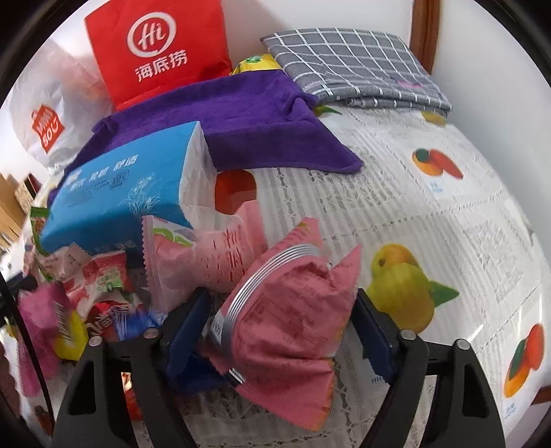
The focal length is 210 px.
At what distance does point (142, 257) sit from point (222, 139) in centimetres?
11.0

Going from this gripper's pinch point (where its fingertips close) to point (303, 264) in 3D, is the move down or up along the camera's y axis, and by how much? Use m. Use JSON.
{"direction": "up", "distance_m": 0.025}

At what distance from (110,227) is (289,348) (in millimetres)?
115

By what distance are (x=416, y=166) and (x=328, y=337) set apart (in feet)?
0.638

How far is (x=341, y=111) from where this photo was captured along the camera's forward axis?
0.785 ft

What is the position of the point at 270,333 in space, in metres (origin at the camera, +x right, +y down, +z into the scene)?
(-0.004, 0.036, 0.072)

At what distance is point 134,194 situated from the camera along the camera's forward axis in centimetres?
9.3

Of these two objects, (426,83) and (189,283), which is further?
(426,83)

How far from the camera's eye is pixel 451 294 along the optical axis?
10.9cm

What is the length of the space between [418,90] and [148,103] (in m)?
0.478

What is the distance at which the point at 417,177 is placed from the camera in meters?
0.170

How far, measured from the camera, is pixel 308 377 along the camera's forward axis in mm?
67

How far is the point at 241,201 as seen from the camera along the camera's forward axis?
6.31 inches

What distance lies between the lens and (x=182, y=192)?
10.0cm

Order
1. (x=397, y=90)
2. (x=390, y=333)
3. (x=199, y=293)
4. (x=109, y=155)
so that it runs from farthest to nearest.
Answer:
(x=397, y=90)
(x=109, y=155)
(x=199, y=293)
(x=390, y=333)

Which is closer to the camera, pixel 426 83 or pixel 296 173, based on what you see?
pixel 296 173

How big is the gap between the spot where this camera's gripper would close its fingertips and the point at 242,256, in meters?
0.046

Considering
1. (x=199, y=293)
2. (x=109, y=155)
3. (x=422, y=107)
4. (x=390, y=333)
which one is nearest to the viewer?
(x=390, y=333)

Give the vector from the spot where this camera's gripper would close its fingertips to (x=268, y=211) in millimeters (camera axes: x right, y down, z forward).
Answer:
(-10, -53, 25)

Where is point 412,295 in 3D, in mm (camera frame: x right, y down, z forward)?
(85, 39, 113)

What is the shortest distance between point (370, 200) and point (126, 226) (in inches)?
6.69

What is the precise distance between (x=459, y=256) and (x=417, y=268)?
0.048 m

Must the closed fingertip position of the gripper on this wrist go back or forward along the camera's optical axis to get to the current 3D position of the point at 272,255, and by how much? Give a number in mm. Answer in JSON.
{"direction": "back", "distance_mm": 47}

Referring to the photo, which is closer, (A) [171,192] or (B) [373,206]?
(A) [171,192]

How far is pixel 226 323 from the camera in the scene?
73mm

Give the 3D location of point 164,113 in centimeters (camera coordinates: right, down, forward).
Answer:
(-19.2, -20.1, 27.1)

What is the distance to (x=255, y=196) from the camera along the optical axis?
162 mm
